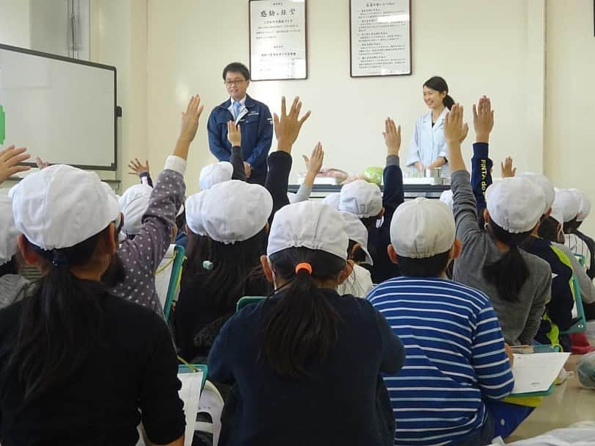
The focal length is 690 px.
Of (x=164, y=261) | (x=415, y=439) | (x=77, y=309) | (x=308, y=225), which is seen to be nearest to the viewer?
(x=77, y=309)

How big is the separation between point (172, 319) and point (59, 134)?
4130mm

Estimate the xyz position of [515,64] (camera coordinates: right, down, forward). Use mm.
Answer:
(1868, -1363, 5915)

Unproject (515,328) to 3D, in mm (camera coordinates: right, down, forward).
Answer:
(675, 328, 2137)

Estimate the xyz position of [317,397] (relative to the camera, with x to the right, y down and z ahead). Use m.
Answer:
(0.03, 0.30, 1.18)

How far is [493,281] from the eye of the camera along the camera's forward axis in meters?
2.10

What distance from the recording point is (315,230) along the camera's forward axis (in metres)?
1.31

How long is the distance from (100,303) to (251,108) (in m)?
4.20

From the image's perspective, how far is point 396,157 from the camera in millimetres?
3006

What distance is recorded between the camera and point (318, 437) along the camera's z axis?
1.18 m

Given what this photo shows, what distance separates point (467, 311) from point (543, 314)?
0.97 metres

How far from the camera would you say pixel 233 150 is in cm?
328

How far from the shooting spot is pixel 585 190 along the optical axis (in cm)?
587

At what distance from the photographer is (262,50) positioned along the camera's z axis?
6461 millimetres

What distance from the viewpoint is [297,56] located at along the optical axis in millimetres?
6383

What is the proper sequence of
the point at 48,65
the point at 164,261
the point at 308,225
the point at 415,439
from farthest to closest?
the point at 48,65 > the point at 164,261 > the point at 415,439 > the point at 308,225

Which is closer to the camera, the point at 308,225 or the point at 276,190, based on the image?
the point at 308,225

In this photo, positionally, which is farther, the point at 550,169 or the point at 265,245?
the point at 550,169

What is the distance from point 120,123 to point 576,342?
468cm

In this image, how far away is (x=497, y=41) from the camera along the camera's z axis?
19.5ft

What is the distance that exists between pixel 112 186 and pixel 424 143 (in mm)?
2847

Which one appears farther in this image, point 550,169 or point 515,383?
point 550,169

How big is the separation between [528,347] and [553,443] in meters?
0.39
